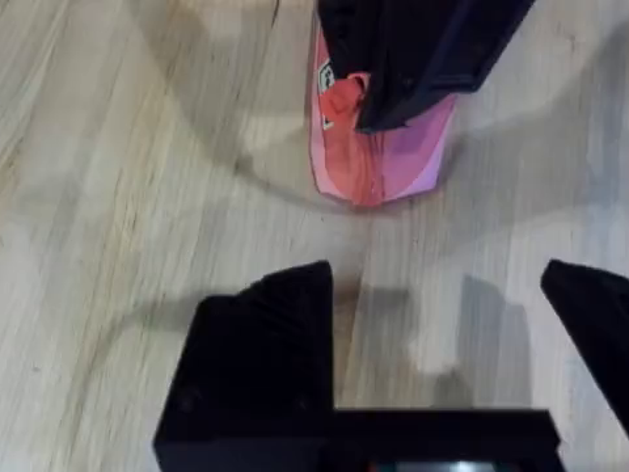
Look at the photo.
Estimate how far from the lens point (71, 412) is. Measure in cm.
Approx. 27.9cm.
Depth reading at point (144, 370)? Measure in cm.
Approx. 28.4cm.
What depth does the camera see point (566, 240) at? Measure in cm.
Approx. 30.7cm.
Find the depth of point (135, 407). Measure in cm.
Approx. 28.0cm.
